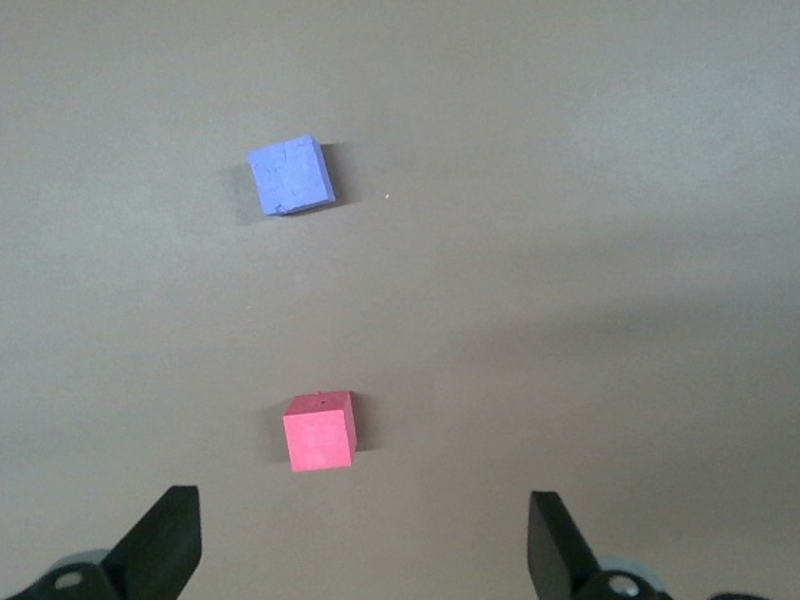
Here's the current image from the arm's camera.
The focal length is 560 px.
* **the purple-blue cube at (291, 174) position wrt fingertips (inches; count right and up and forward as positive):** [-3.5, 6.1, 14.0]
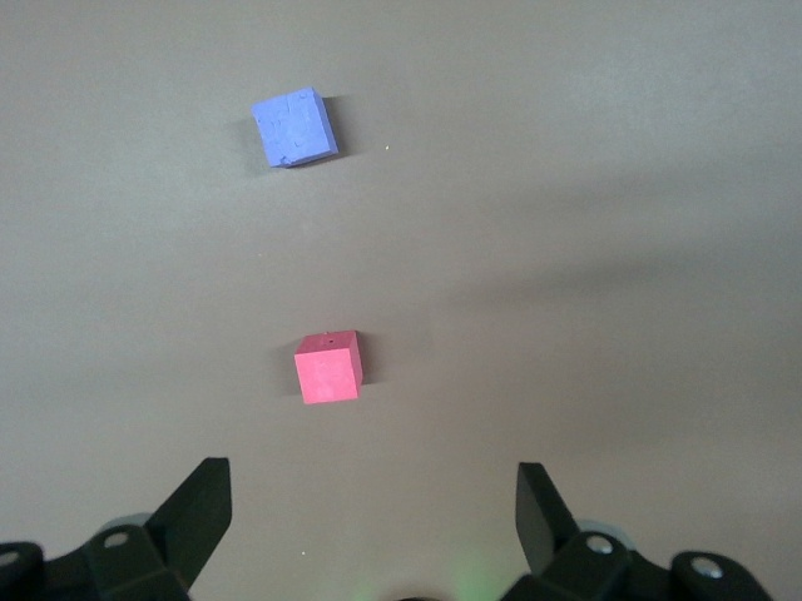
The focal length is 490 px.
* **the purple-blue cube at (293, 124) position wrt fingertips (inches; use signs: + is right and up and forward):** [-3.7, 8.1, 12.2]
